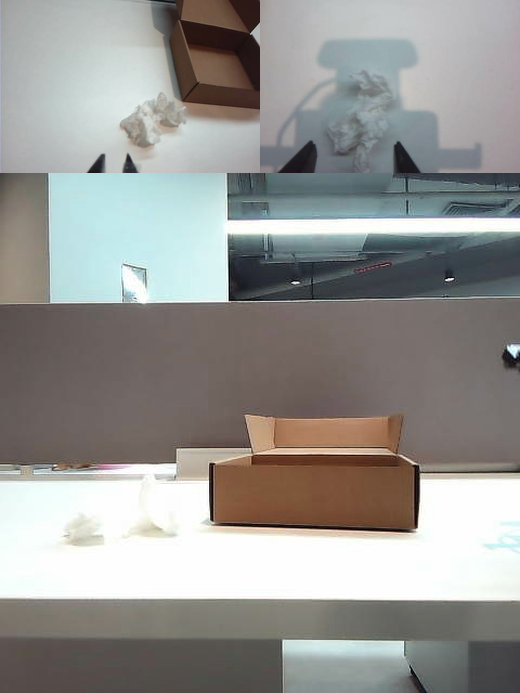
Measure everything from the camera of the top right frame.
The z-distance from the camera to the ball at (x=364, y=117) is 17 centimeters.
